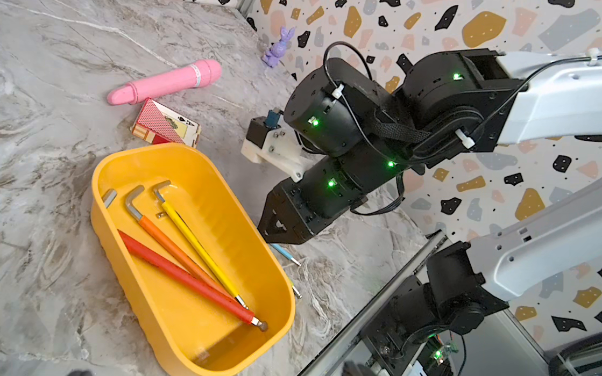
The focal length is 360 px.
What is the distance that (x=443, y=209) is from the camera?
869mm

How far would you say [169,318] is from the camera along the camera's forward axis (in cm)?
36.4

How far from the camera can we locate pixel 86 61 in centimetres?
48.2

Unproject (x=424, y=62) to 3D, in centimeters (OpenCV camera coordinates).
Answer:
(10.4, -10.4, 34.6)

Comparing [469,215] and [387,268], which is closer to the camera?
[387,268]

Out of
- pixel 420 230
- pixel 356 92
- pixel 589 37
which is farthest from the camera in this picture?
pixel 420 230

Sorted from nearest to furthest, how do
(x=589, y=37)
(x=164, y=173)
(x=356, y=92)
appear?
(x=356, y=92), (x=164, y=173), (x=589, y=37)

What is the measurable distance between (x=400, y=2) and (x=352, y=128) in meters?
0.570

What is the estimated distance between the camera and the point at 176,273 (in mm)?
377

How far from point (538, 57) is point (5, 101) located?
1.773 feet

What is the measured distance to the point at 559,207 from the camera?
1.515 ft

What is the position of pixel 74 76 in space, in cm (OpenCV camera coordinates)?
(-32.3, -15.0, 45.4)

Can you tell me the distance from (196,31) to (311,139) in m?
0.518

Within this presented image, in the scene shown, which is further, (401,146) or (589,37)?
(589,37)

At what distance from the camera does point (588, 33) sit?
681 mm

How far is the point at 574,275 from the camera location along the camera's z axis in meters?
0.782

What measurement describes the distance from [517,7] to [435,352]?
560 millimetres

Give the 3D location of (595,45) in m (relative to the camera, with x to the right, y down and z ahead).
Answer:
(0.451, -0.214, 0.680)

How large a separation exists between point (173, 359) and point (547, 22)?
75.9cm

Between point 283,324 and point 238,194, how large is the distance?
205mm

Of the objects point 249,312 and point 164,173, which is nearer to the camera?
point 249,312

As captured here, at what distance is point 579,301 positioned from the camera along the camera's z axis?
788 millimetres

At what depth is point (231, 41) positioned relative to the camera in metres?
0.786
